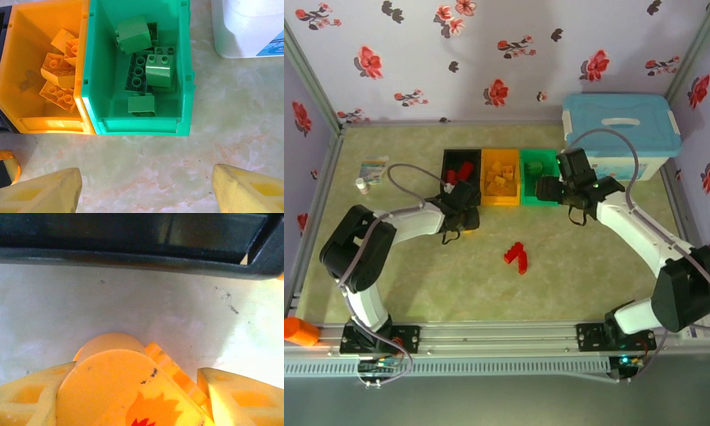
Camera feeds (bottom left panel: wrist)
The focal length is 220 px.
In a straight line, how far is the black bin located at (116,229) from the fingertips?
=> The black bin located at (116,229) is 59mm away.
